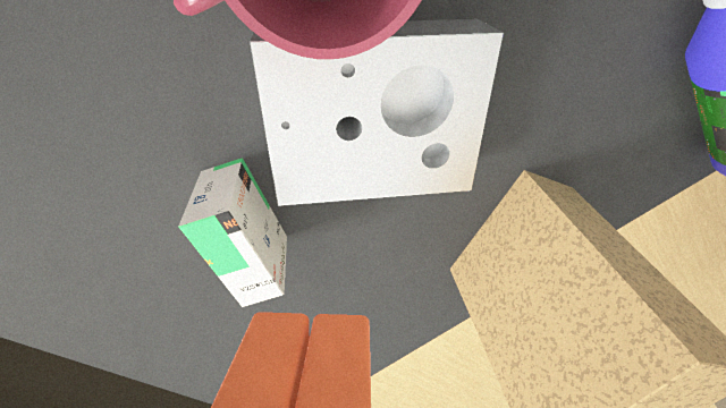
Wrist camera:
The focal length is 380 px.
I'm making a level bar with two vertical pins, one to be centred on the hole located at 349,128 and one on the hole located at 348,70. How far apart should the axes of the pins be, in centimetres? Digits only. 3
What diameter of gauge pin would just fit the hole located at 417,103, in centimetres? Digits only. 4
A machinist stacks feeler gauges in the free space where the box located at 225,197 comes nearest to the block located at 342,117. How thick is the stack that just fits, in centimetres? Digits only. 2
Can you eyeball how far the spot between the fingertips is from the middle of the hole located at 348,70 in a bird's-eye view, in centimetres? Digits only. 3
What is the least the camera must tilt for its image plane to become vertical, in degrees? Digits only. 53
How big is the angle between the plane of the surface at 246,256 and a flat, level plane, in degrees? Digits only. 0
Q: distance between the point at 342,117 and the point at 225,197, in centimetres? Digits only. 9
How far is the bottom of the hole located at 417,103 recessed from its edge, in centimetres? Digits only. 2
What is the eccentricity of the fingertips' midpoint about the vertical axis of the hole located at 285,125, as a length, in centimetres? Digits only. 2
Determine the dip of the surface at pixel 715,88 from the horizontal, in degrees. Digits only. 72
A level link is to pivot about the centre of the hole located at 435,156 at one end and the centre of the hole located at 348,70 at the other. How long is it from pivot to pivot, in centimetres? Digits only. 8
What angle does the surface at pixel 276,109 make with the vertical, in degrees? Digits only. 90
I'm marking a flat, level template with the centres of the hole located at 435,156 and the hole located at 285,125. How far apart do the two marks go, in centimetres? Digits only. 10
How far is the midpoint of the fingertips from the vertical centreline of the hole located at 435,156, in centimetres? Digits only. 9
